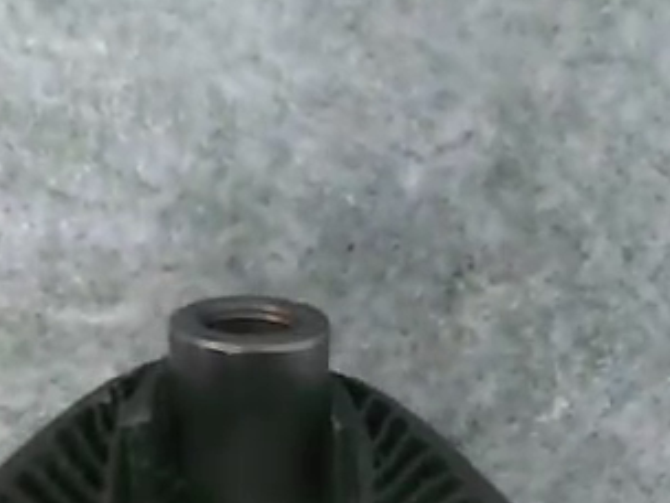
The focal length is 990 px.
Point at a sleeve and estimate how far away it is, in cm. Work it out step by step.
Pixel: (245, 488)
Edge pixels: (177, 464), (331, 464)
Size in the image = 331 - 177 = 154 px
Physical size ≈ 1.9 cm
Depth = focal length × physical size / size in the image = 990 × 1.9 / 154 = 12.2 cm
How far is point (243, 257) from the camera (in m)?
0.138
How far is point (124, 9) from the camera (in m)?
0.135
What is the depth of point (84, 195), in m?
0.136
